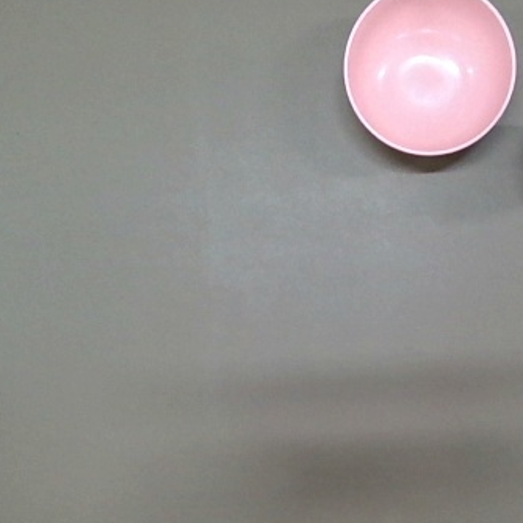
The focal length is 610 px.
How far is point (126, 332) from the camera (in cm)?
55.2
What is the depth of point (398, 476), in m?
0.559
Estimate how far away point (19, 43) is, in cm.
53.1
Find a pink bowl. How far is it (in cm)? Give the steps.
Pixel: (428, 61)
Endpoints: (345, 67), (515, 67)
Span in pixels = 515 - 345 = 170 px
True span ≈ 13.5 cm
Depth = focal length × true span / span in pixels = 610 × 13.5 / 170 = 48.4 cm
